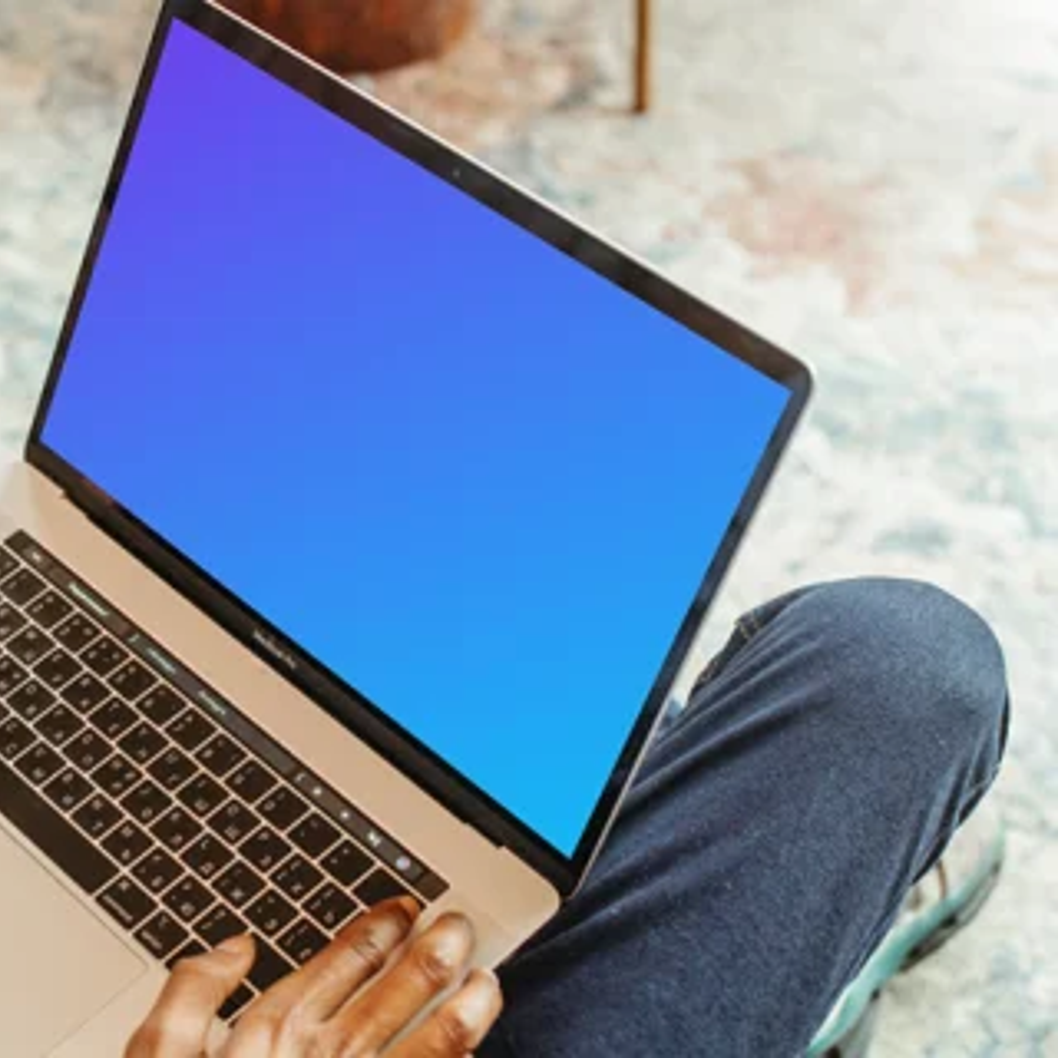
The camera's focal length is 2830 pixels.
Query: Is the laptop keyboard at (133, 772) nearer than 0.8 m to the camera or not?
Result: no
Query: Give me the range from the camera to the laptop screen at (405, 428).
Result: 1.26 m
Query: I'd like the distance from the camera to the keyboard key at (38, 818).
Result: 1.31 m
Query: In this picture, how far from the camera is point (527, 530)?
Result: 1.23 m
Query: Point (748, 702) is less than 0.6 m from camera, true?
Result: no
Query: In this photo, does point (748, 695) lie less than 3 m from the point the shot was taken from?
Result: yes
